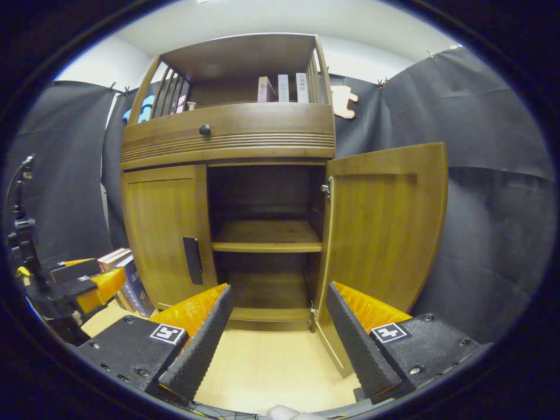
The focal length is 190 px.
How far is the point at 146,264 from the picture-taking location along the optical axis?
0.440 m

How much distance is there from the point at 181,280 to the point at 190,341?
1.572 feet

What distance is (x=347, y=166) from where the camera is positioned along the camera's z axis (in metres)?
0.322

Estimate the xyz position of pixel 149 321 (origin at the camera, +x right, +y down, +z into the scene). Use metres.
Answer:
(-0.069, 0.066, 0.063)

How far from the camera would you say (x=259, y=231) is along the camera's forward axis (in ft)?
1.863

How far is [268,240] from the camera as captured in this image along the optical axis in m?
0.495

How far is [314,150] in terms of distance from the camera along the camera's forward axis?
0.396m

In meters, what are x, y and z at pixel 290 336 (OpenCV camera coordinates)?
(0.037, 0.487, 0.500)

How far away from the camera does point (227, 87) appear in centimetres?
74.1

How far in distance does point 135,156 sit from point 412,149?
1.878ft

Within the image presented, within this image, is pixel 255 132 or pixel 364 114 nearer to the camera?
pixel 255 132

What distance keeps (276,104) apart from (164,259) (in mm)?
542

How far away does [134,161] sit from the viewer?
0.367 m

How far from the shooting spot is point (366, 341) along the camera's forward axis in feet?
0.198

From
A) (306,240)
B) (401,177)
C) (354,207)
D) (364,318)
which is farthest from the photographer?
(306,240)

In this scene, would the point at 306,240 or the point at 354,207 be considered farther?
the point at 306,240

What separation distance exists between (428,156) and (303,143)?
0.293 meters

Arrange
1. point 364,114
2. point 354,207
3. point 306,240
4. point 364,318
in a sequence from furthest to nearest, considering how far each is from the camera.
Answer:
point 364,114
point 306,240
point 354,207
point 364,318

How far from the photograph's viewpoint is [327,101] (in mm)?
399

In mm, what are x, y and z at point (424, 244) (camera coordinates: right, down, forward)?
(152, 39, 151)

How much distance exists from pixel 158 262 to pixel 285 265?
0.535 m

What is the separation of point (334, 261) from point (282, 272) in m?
0.461
